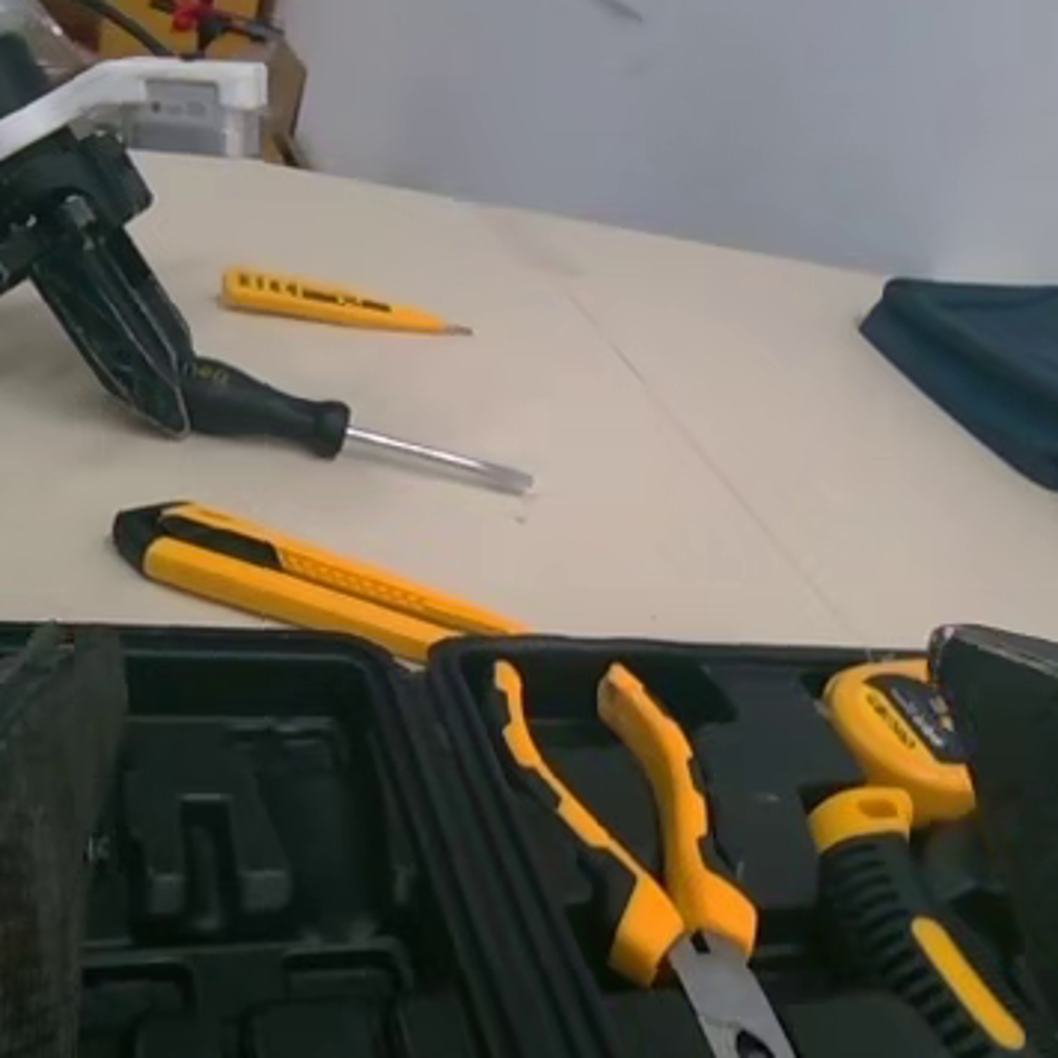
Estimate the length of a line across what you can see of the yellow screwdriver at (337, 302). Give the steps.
Actual size ≈ 10.6 cm
Opposite edges: (223, 286), (440, 318)
Apparent size = sqrt((440 - 223)^2 + (318 - 286)^2) = 219 px
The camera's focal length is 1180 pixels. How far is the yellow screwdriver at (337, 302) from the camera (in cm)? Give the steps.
Depth = focal length * actual size / apparent size = 1180 * 10.6 / 219 = 57.1 cm
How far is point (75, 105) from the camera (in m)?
0.373
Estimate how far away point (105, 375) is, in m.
0.406
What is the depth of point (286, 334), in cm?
51.9
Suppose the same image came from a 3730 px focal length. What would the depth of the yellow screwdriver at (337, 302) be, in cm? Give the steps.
Depth = focal length * actual size / apparent size = 3730 * 10.6 / 219 = 180.5 cm
